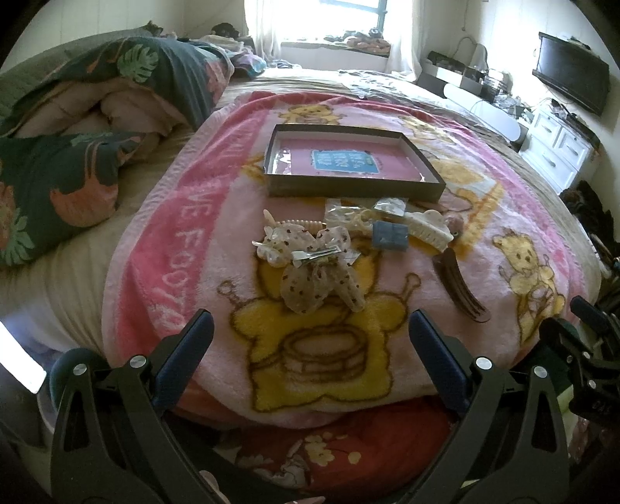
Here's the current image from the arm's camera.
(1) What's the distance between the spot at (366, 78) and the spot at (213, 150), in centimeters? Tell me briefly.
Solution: Close to 142.1 cm.
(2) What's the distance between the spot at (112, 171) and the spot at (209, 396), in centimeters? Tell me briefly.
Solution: Close to 40.0 cm.
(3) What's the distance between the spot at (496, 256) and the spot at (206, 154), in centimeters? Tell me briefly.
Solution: Close to 58.0 cm.
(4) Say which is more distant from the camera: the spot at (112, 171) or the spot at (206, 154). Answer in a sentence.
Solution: The spot at (206, 154) is the farther one.
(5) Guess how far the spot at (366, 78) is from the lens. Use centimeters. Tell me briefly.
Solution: Looks like 131.7 cm.
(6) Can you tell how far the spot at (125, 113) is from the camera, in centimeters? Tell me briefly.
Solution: Close to 36.7 cm.
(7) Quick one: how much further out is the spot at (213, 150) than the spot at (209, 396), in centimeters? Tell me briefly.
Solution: by 27.4 cm
